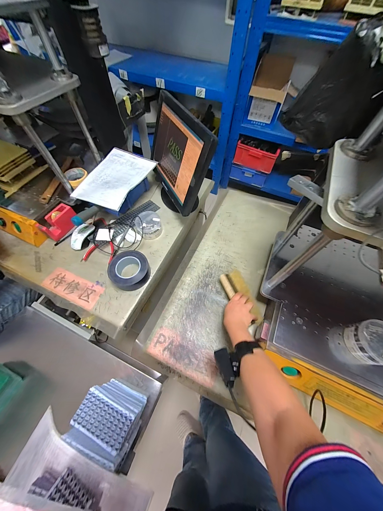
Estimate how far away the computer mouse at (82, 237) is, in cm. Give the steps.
Edge pixels: (91, 223), (73, 249)
Actual size parallel to the image plane ≈ 12.2 cm
Size in pixels = √((91 − 73)² + (249 − 223)²) = 32 px
Focal length ≈ 180 px
Distance from the camera = focal length × actual size ÷ size in pixels = 180 × 12.2 ÷ 32 = 68.6 cm
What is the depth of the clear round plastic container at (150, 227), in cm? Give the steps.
Edge pixels: (148, 211), (148, 240)
Actual size parallel to the image plane ≈ 11.6 cm
Size in pixels = 240 − 211 = 29 px
Distance from the camera = focal length × actual size ÷ size in pixels = 180 × 11.6 ÷ 29 = 72.0 cm
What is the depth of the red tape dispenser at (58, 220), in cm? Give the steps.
Edge pixels: (44, 234), (73, 209)
Actual size parallel to the image plane ≈ 14.6 cm
Size in pixels = √((73 − 44)² + (234 − 209)²) = 38 px
Distance from the camera = focal length × actual size ÷ size in pixels = 180 × 14.6 ÷ 38 = 69.2 cm
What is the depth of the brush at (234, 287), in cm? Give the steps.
Edge pixels: (229, 272), (258, 324)
Actual size parallel to the image plane ≈ 19.9 cm
Size in pixels = √((258 − 229)² + (324 − 272)²) = 60 px
Distance from the camera = focal length × actual size ÷ size in pixels = 180 × 19.9 ÷ 60 = 59.7 cm
